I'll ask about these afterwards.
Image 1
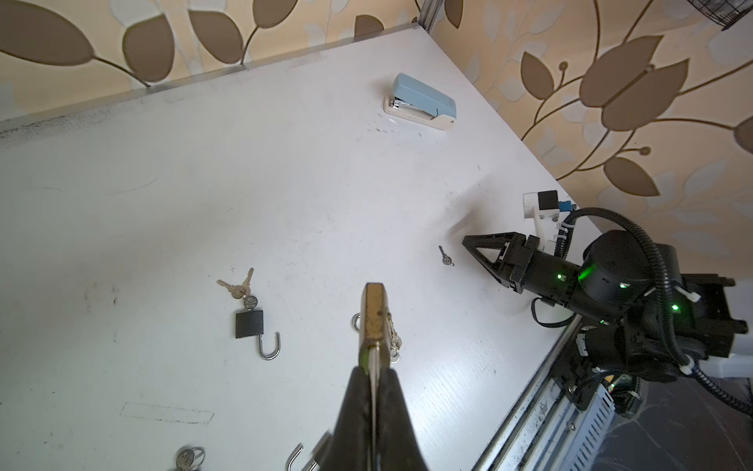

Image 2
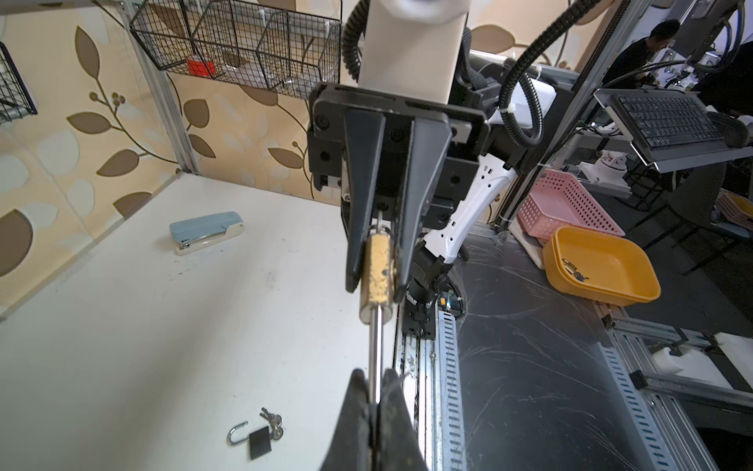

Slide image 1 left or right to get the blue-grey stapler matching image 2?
Left
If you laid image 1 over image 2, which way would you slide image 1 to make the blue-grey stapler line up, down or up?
Down
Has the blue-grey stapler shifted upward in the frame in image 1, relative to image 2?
Yes
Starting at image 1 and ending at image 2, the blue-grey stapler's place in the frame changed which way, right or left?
Left
